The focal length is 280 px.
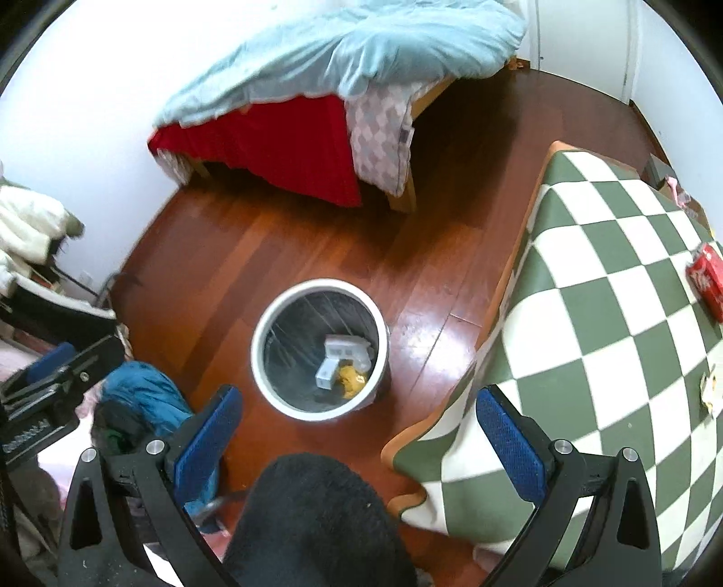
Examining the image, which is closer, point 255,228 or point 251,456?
point 251,456

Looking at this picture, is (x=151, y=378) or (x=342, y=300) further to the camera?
(x=151, y=378)

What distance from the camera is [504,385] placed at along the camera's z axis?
0.690 feet

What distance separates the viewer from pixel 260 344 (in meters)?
0.478

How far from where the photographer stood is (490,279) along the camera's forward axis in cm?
69.6

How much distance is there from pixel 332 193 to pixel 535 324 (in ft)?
2.410

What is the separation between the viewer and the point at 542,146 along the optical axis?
86.9 centimetres

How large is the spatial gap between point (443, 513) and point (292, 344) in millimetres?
444

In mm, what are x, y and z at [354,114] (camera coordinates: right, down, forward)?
(-13, -444, 534)

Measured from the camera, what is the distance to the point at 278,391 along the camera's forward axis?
45.9 centimetres

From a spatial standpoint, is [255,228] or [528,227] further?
[255,228]

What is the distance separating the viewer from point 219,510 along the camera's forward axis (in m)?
0.589

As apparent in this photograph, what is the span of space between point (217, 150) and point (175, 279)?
1.961 ft

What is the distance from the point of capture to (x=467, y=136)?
3.193ft

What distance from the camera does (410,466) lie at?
238 mm

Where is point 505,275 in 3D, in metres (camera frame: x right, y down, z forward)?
(0.263, -0.056, 0.453)

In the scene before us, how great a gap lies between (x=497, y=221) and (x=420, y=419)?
2.036 ft
